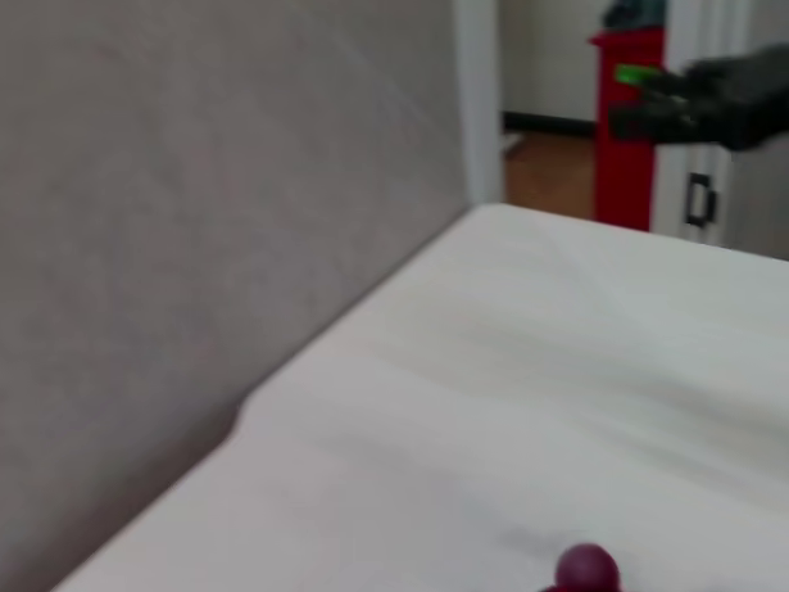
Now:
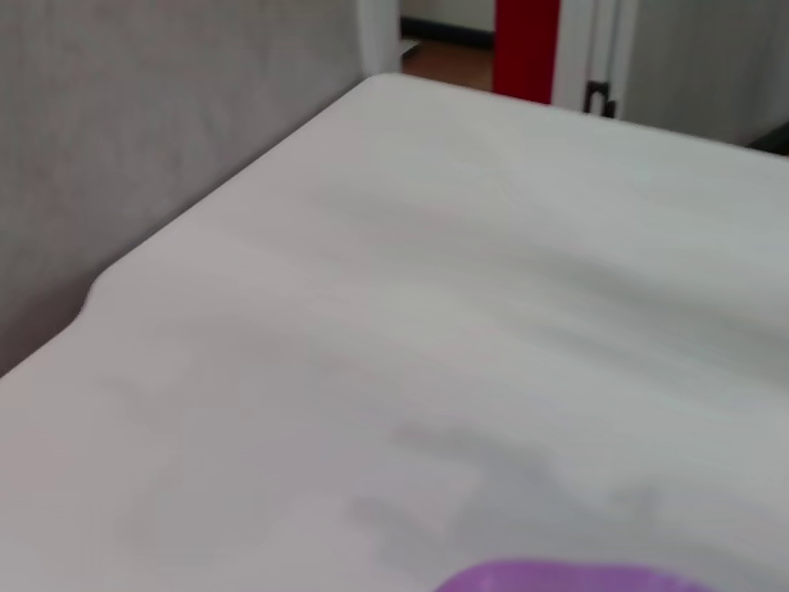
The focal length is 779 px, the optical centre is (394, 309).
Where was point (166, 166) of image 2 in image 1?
[302, 301]
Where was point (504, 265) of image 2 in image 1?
[600, 388]
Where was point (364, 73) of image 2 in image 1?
[471, 203]
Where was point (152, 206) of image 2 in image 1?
[290, 335]
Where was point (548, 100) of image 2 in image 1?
[650, 194]
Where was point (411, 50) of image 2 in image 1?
[514, 147]
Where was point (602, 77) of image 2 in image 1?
[704, 170]
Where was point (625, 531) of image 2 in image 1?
out of view
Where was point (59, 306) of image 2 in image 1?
[215, 424]
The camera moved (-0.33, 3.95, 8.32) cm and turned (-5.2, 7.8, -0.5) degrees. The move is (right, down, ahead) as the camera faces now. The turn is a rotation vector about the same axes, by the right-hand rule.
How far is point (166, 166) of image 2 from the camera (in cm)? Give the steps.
In image 1: (302, 301)
Lens distortion: small
Without the rotation = (302, 301) rotated by (5.2, -7.8, 0.5) degrees = (192, 227)
Shift in y = 227 - 166 = 61 px
Pixels from centre = 227 - 309 = -82 px
Depth = (focal length * move down - pixels from centre * move ahead) / shift = (779 * 3.95 - (-82) * 8.32) / 61 = (3077.05 - (-682.24)) / 61 = 3759.29 / 61 = 61.6 cm
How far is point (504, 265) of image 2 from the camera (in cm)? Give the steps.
In image 1: (600, 388)
Lens distortion: small
Without the rotation = (600, 388) rotated by (5.2, -7.8, 0.5) degrees = (489, 317)
Shift in y = 317 - 265 = 52 px
Pixels from centre = 317 - 309 = 8 px
Depth = (focal length * move down - pixels from centre * move ahead) / shift = (779 * 3.95 - 8 * 8.32) / 52 = (3077.05 - 66.56) / 52 = 3010.49 / 52 = 57.9 cm
